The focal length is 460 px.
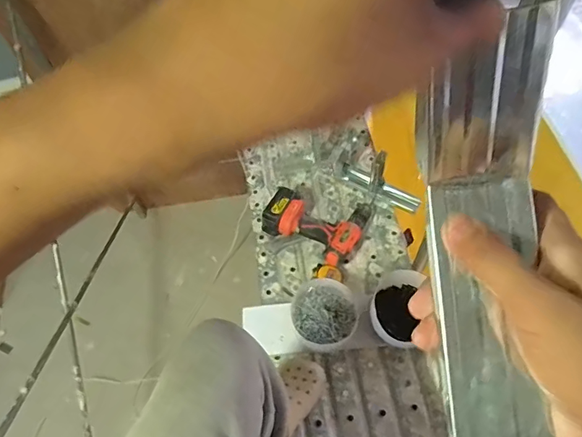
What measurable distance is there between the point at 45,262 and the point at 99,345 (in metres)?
0.537

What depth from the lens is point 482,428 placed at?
0.223 metres

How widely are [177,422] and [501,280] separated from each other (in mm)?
386

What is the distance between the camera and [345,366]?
1.002m

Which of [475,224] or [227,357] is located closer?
[475,224]

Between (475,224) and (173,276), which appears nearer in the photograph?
(475,224)

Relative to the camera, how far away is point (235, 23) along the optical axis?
0.114m

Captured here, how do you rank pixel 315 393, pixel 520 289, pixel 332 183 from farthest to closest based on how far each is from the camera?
pixel 332 183 > pixel 315 393 > pixel 520 289

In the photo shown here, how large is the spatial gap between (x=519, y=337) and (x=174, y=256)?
2.264 m

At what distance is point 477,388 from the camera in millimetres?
226

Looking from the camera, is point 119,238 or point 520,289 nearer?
point 520,289

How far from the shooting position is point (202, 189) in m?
2.335

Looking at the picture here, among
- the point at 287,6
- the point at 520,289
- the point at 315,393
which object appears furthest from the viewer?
the point at 315,393

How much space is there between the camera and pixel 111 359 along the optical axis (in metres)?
2.229

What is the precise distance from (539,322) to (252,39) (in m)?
0.165

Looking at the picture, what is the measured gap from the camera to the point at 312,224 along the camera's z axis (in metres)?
1.151

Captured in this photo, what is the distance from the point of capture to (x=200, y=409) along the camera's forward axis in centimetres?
48.3

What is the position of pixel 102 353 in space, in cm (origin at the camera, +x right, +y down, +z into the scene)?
(-91.9, 65.5, 222.2)

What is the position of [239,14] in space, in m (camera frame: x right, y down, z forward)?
(-0.013, -0.051, 0.113)

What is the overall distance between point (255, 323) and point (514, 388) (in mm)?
845

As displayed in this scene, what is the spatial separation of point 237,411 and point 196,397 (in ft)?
0.156

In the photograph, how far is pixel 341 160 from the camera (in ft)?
4.202

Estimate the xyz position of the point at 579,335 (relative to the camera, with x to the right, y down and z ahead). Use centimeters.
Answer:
(11.7, 4.7, 18.4)
